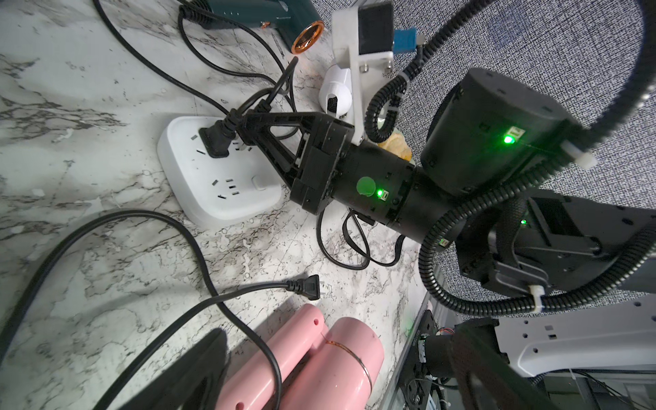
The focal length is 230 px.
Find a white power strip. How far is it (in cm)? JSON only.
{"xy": [224, 190], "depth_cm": 20.5}
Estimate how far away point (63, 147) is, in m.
0.16
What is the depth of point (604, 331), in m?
0.26
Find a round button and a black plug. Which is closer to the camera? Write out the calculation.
Round button: at (365, 187), depth ~ 16.9 cm
Black plug: at (304, 286), depth ~ 25.8 cm
Depths: 16.9 < 25.8
Answer: round button
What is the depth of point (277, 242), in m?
0.27
